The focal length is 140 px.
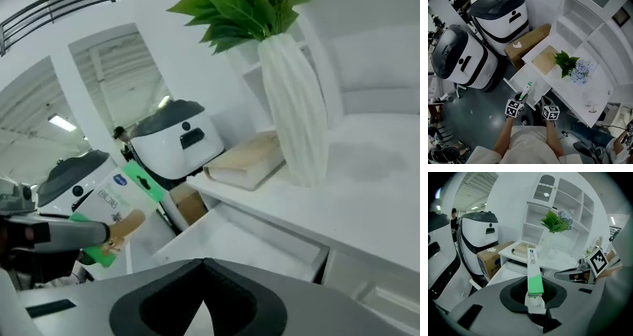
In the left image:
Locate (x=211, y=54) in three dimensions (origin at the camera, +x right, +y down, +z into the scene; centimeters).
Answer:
(0.8, -74.2, 83.6)

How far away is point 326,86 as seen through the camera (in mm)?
308

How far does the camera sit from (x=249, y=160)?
0.864 feet

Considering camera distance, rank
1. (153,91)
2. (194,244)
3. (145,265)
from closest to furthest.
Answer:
(145,265) → (194,244) → (153,91)

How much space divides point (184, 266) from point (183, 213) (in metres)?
0.491

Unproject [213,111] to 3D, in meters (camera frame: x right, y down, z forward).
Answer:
(0.023, -0.452, 1.129)

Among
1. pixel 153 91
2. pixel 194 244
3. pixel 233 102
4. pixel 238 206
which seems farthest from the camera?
pixel 153 91

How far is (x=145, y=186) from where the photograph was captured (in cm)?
17.3

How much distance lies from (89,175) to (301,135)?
829 mm

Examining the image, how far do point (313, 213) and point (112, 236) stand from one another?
0.242m

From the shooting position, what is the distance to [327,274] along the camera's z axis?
138 millimetres

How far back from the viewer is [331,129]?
1.143ft

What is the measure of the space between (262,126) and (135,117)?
4.378m

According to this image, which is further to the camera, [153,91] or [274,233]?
[153,91]

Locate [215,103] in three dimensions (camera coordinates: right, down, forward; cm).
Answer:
(4.3, -48.6, 106.0)

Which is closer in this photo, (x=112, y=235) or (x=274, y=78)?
(x=112, y=235)

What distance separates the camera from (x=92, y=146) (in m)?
1.116

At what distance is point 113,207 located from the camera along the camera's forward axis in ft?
0.460

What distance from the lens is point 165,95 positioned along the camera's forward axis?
4262 mm

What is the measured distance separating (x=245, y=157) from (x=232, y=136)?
0.856 meters

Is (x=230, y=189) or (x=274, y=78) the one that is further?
(x=230, y=189)

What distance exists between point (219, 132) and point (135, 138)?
66.1cm

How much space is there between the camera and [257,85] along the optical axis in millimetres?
537
